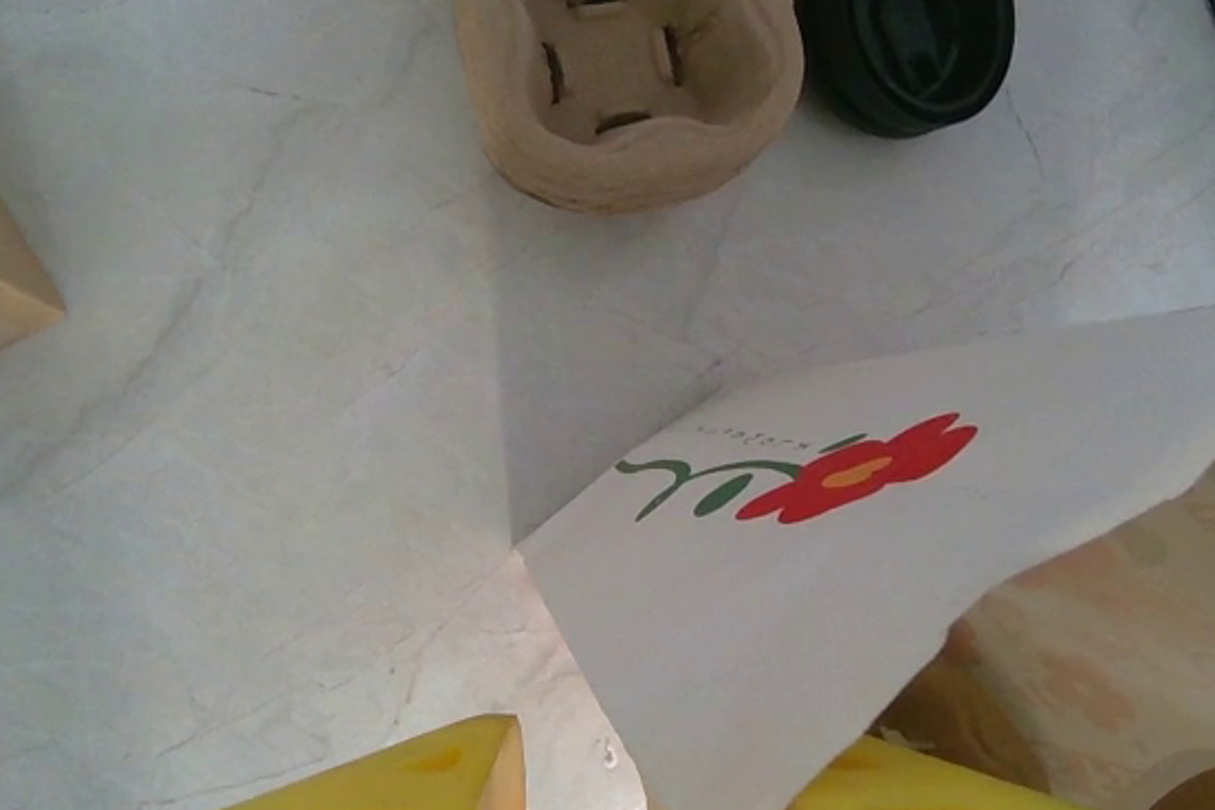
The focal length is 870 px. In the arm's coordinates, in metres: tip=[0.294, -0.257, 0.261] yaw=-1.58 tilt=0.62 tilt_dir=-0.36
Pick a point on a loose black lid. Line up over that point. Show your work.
Loose black lid: at (905, 14)
Spot straight below the gripper: (635, 759)
Gap right in the image: about 0.168 m
Gap up in the image: about 0.239 m
Image right, in the arm's axes = (cos(yaw), sin(yaw)) = (cos(-1.58), sin(-1.58)) = (-0.009, -1.000)
Image up, in the arm's axes = (-sin(yaw), cos(yaw)) = (1.000, -0.009)
Move = gap right * image right + gap up * image up = 0.168 * (-0.009, -1.000) + 0.239 * (1.000, -0.009) = (0.237, -0.170) m
Target = tip + move = (0.294, -0.257) + (0.237, -0.170) = (0.531, -0.427) m
Length of the move = sqrt(0.237^2 + (-0.170)^2) = 0.292 m
Lined up before moving (within 0.02 m)? 0.292 >= 0.02, so no
